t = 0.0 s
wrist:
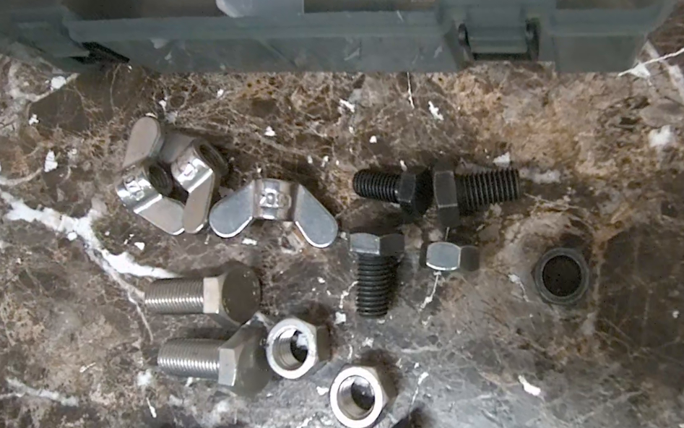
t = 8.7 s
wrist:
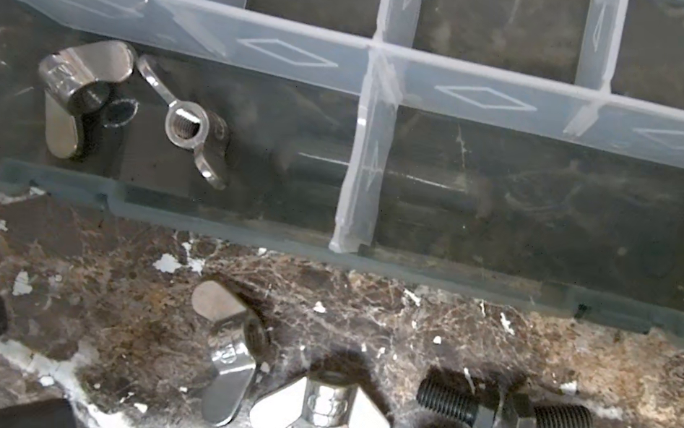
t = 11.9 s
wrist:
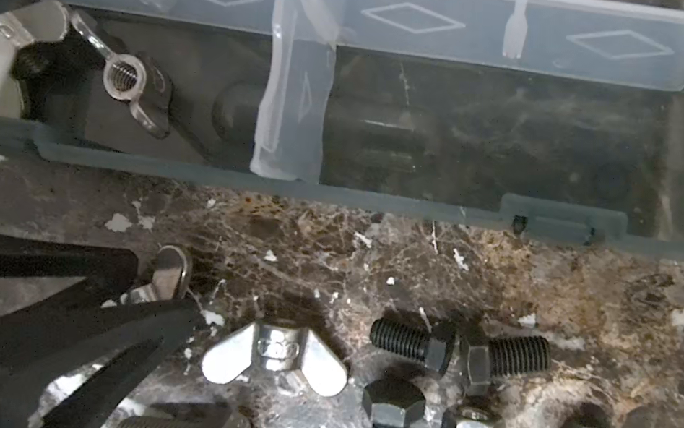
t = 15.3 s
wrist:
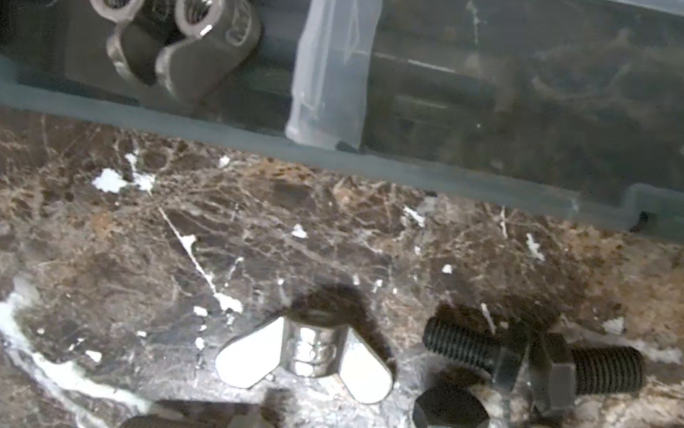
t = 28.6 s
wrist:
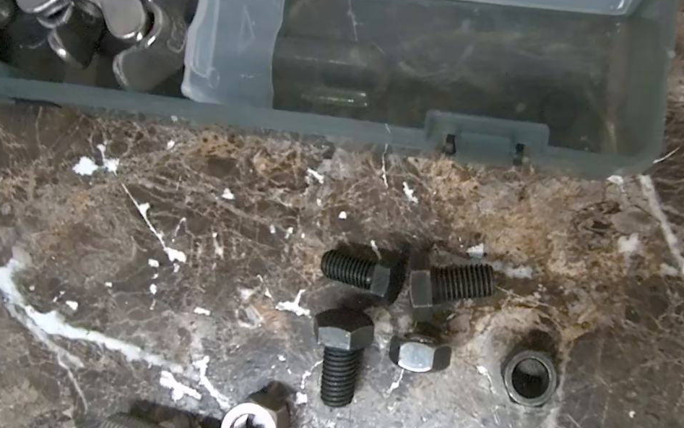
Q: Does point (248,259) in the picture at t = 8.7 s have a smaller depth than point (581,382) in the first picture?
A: No.
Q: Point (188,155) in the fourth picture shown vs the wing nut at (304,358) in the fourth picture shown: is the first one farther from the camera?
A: Yes.
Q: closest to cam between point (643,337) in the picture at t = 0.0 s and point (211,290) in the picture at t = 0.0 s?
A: Point (643,337) in the picture at t = 0.0 s.
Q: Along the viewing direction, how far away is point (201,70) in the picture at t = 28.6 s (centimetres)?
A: Approximately 17.3 cm.
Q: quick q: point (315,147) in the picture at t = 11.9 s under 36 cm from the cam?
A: Yes.
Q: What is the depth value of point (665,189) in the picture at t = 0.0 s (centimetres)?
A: Approximately 16.5 cm.
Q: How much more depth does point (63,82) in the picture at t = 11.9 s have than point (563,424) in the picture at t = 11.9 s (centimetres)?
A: Approximately 7.2 cm.
